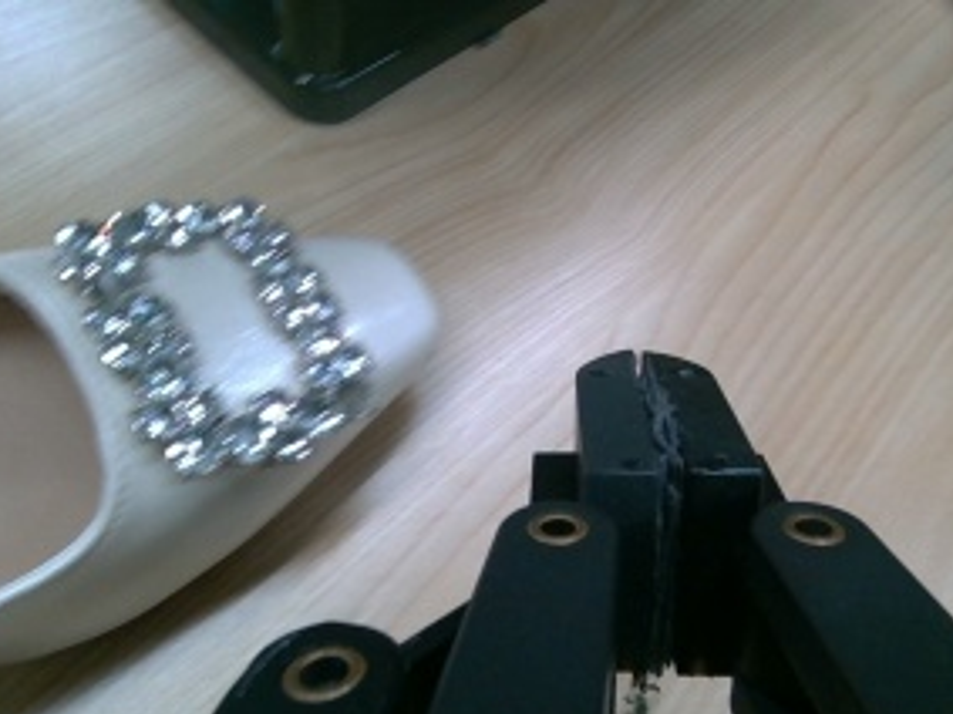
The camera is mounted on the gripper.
After exchanging the two side halves of this picture, would the left half contain the shoe?
no
Rotating the image by a full turn, which half holds the shoe, right or left?
left
